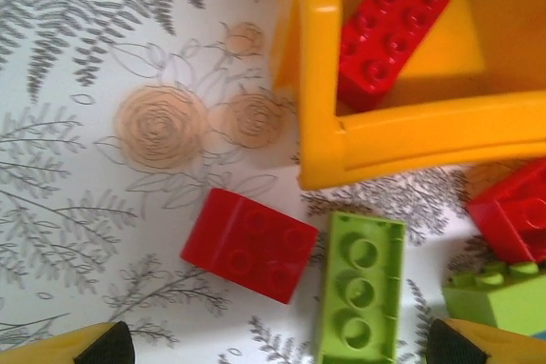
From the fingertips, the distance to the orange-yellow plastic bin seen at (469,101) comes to 10.7 centimeters.
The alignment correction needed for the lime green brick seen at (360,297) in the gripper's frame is 3.5 centimeters to the right and 3.1 centimeters down.
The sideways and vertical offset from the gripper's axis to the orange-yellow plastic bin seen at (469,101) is 6.9 centimeters to the right and 4.7 centimeters up.
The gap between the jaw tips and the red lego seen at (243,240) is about 5.4 centimeters.
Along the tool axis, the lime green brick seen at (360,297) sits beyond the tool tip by 5.2 centimeters.
